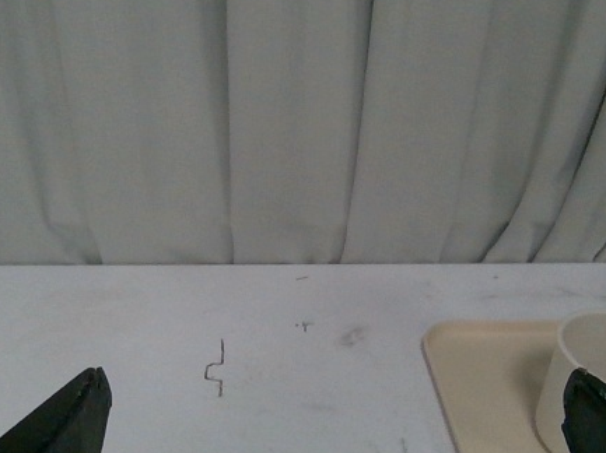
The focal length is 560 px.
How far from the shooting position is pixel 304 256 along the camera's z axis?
1.991ft

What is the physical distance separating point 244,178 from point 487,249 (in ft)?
0.929

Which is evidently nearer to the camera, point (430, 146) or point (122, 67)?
point (122, 67)

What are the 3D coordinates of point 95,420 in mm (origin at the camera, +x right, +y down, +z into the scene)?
(-35, 33, 91)

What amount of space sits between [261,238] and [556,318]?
301 mm

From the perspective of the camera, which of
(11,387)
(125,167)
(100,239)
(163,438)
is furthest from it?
(100,239)

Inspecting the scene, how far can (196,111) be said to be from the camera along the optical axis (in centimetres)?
49.9

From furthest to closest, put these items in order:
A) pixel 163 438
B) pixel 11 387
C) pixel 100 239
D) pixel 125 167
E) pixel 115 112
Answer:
pixel 100 239 → pixel 125 167 → pixel 115 112 → pixel 11 387 → pixel 163 438

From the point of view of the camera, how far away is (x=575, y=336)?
1.322 ft

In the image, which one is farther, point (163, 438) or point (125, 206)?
point (125, 206)

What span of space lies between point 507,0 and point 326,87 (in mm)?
160

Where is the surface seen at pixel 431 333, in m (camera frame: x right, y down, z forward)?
(0.116, 0.097, 0.506)

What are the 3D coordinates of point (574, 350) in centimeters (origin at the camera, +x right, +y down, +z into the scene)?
(19.6, 9.0, 40.7)

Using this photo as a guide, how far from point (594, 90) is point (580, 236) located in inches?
6.69

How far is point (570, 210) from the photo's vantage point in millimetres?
587

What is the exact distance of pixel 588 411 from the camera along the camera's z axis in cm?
9.4

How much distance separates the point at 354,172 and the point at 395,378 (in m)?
0.194

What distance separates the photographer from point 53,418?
7.9 cm

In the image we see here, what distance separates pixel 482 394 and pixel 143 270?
14.30 inches

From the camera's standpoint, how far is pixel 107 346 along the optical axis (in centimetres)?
48.6

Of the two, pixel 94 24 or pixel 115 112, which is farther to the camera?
pixel 115 112

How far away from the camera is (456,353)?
492 millimetres

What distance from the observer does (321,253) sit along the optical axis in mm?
605
